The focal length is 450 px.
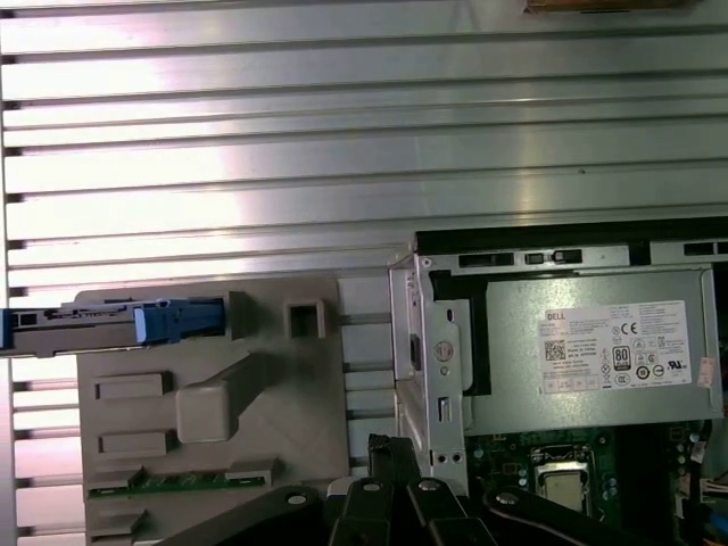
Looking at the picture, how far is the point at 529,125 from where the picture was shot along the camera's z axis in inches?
15.37

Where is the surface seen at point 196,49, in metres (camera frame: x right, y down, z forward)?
(-0.145, -0.198, 0.384)

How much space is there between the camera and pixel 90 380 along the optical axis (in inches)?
14.17

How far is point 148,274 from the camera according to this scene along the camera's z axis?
0.377 m

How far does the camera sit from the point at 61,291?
37.5 centimetres

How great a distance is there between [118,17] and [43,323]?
0.983 ft

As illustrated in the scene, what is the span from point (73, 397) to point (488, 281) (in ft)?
1.161

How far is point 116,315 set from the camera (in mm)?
223

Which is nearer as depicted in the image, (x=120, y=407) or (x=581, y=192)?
(x=120, y=407)

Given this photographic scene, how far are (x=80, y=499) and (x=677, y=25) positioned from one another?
0.657 metres

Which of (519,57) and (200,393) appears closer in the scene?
(200,393)

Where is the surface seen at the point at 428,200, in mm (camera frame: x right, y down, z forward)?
(55, -67, 385)

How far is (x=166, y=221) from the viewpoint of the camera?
37.9 cm

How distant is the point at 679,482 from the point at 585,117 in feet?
1.021

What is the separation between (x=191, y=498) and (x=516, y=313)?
11.98 inches

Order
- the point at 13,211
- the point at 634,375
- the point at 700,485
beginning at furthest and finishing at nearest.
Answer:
the point at 13,211 → the point at 700,485 → the point at 634,375

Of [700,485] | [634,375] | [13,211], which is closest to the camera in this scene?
[634,375]

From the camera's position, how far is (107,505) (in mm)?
361

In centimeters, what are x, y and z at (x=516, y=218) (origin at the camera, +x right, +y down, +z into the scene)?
(13.1, -5.1, 38.7)

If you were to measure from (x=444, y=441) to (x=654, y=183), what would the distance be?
0.327m

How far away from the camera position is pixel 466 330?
0.691 feet

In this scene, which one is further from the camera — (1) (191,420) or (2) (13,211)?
(2) (13,211)

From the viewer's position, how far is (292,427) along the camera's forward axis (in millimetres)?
370
